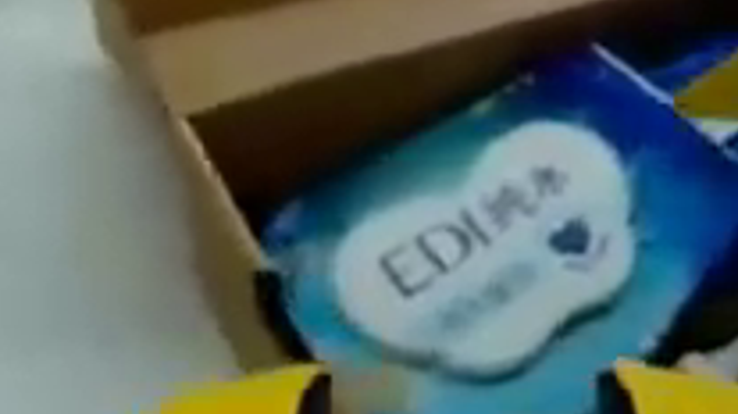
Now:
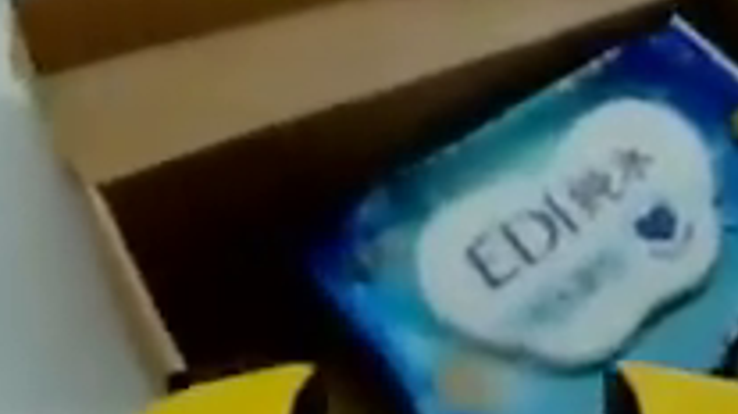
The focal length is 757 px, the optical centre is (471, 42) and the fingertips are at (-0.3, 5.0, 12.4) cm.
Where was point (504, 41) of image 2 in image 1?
[550, 3]
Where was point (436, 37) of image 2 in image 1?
[481, 8]
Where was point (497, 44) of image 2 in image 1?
[544, 6]
